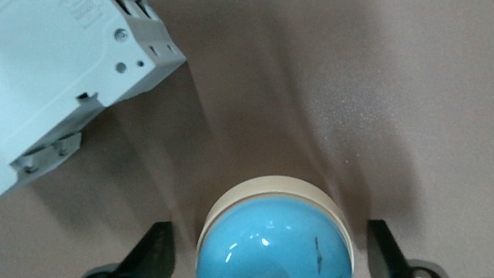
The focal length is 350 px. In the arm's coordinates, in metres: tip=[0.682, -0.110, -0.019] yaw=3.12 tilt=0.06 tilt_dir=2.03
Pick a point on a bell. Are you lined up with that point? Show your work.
Bell: at (273, 254)
Where the gripper would land: (270, 228)
Error right in the picture ≈ 0.004 m
Error up in the picture ≈ 0.016 m (as if seen from straight overhead; perspective puts the point's pixel below the landing spot)
Picture right, in the arm's axes = (cos(yaw), sin(yaw)) = (cos(3.12), sin(3.12)) = (-1.000, 0.022)
Picture up, in the arm's axes = (-sin(yaw), cos(yaw)) = (-0.022, -1.000)
Move = error right × picture right + error up × picture up = 0.004 × (-1.000, 0.022) + 0.016 × (-0.022, -1.000) = (-0.004, -0.016) m
Goal = tip + move = (0.682, -0.110) + (-0.004, -0.016) = (0.678, -0.126) m
Length of the move = √((-0.004)² + (-0.016)²) = 0.016 m
Lined up (within 0.02 m)? 0.016 < 0.02, so yes
